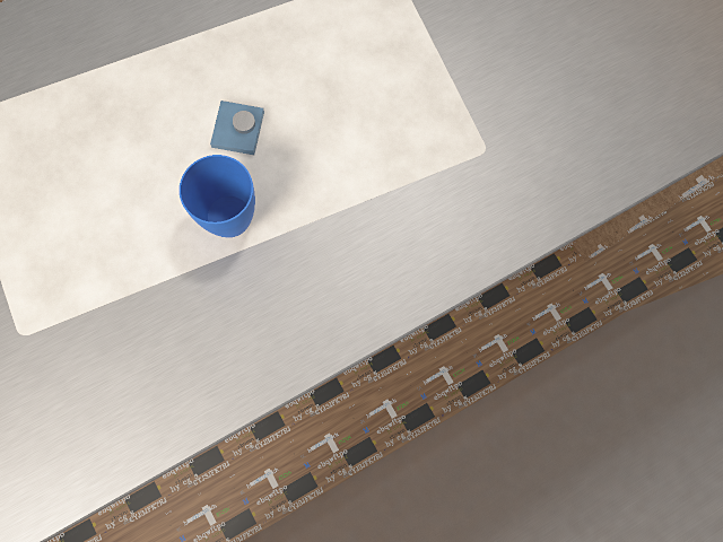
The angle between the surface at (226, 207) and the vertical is 90°.
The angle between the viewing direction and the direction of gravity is 14°.
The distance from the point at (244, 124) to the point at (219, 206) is 11 centimetres.
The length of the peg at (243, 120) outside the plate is 1 centimetre.
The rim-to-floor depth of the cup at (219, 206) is 9 centimetres.
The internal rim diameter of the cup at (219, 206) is 8 centimetres.
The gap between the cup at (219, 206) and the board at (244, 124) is 5 centimetres.
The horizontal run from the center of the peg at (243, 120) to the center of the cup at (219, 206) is 12 centimetres.
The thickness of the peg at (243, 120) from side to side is 3 centimetres.
